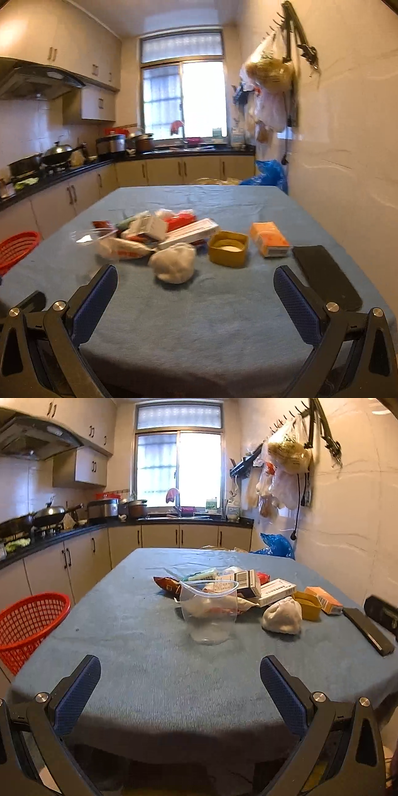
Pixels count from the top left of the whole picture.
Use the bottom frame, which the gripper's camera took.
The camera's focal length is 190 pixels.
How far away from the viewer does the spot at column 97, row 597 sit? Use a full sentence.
Seen from the camera, the spot at column 97, row 597 lies at a depth of 32.9 centimeters.
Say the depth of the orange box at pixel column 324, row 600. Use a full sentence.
Seen from the camera, the orange box at pixel column 324, row 600 lies at a depth of 35.2 centimeters.
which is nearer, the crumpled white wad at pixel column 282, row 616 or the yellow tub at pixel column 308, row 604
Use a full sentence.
Between the crumpled white wad at pixel column 282, row 616 and the yellow tub at pixel column 308, row 604, the one closer to the camera is the crumpled white wad.
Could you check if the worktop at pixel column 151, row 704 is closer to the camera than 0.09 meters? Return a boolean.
false
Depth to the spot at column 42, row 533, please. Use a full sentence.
Along the camera's viewing axis, the spot at column 42, row 533 is 85.0 centimeters out.
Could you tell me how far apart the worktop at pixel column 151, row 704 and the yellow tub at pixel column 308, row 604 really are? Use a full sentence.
The yellow tub at pixel column 308, row 604 lies at a distance from the worktop at pixel column 151, row 704 of about 30.5 centimeters.
